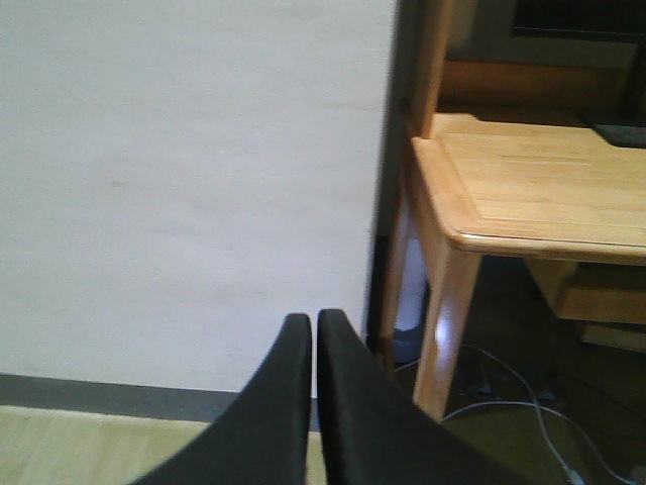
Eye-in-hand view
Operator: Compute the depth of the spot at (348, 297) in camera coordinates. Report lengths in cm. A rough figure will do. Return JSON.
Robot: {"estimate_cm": 98}
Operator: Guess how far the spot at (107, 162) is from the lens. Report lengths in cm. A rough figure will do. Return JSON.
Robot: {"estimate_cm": 85}
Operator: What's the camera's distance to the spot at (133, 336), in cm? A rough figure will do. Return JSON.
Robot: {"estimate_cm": 106}
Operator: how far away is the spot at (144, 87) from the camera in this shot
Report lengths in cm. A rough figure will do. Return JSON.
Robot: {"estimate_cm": 78}
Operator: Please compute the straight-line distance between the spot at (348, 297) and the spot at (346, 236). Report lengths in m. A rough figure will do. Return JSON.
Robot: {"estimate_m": 0.14}
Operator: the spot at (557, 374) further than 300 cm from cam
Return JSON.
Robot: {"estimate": false}
